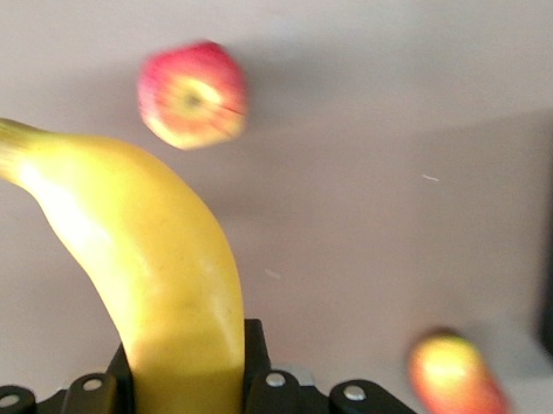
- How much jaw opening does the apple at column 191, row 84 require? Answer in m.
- It measures about 0.066m.
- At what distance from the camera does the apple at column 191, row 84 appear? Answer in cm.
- I'd estimate 26.8cm.
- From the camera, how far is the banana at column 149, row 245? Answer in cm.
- 11.5cm from the camera.
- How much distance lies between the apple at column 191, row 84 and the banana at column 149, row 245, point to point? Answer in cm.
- Roughly 16.9cm.
